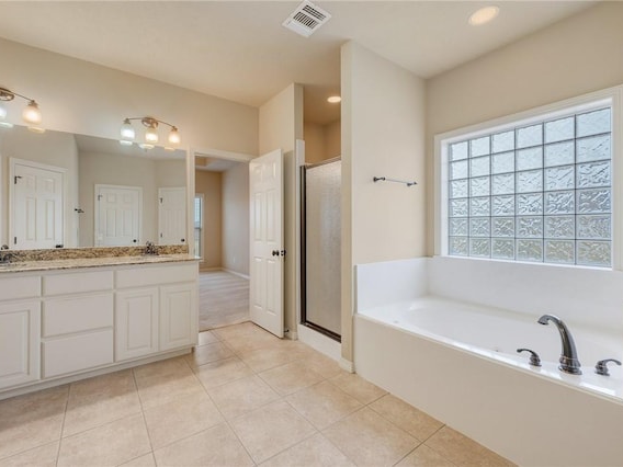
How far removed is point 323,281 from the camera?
2.79 m

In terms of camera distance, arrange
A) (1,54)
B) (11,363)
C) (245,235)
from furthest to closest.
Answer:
1. (245,235)
2. (1,54)
3. (11,363)

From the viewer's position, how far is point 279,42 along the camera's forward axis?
233 cm

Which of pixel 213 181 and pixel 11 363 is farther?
pixel 213 181

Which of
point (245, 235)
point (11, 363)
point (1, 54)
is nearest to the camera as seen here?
point (11, 363)

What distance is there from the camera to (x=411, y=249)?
2855mm

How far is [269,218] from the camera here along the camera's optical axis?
3.16 meters

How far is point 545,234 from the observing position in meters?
2.32

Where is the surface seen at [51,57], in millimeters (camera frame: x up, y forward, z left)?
(1520, 2402, 2251)

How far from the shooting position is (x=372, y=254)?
248cm

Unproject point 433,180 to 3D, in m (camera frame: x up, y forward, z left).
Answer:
(0.54, 2.93, -1.24)

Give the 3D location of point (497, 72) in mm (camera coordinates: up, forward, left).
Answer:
(1361, 2447, -1573)

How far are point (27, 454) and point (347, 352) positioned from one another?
200 cm

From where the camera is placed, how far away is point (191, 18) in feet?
6.70

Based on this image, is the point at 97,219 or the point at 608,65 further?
the point at 97,219

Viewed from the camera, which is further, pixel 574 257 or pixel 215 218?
pixel 215 218

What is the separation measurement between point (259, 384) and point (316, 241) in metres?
1.36

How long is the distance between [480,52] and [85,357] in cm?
405

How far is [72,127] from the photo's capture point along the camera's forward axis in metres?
2.51

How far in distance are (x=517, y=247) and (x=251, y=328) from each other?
2.80 metres

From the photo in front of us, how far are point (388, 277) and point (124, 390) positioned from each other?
2248 millimetres

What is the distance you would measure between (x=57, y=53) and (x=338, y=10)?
244 cm

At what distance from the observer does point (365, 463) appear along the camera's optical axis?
1.43 m
